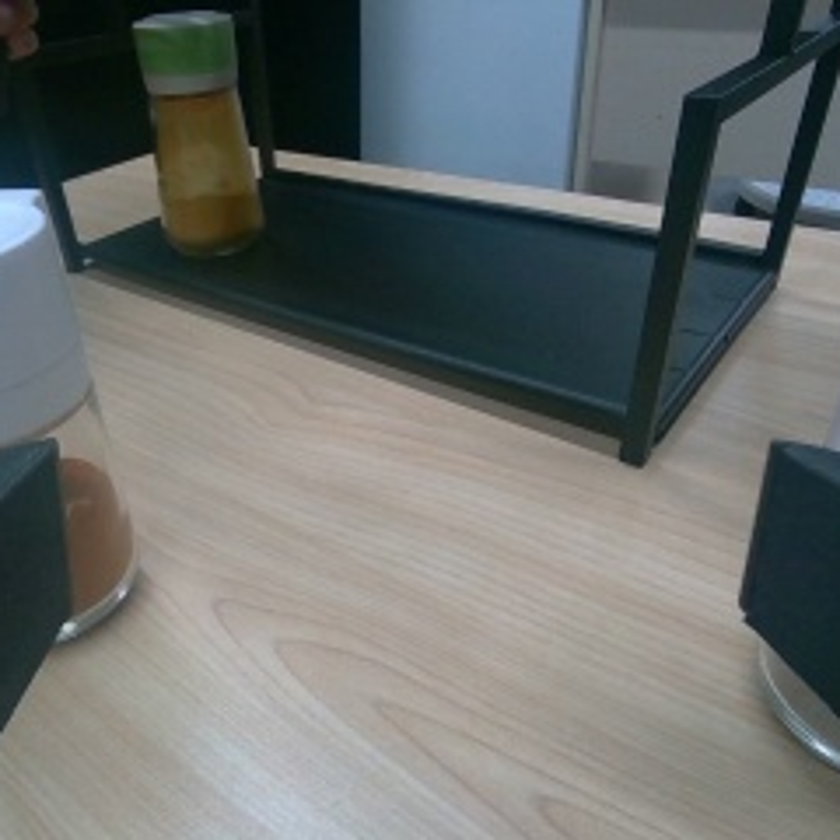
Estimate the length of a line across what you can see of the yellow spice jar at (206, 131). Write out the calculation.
Real size ≈ 5.6 cm
Edges: (156, 139), (242, 126)
Size in pixels = √((242 − 156)² + (139 − 126)²) = 87 px
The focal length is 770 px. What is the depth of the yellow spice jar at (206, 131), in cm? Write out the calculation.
Distance = focal length × real size / size in pixels = 770 × 5.6 / 87 = 49.6 cm
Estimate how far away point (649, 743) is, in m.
0.20
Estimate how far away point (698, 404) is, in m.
0.34
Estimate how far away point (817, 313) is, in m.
0.41
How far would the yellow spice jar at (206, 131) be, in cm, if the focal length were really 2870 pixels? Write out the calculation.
Distance = focal length × real size / size in pixels = 2870 × 5.6 / 87 = 184.7 cm
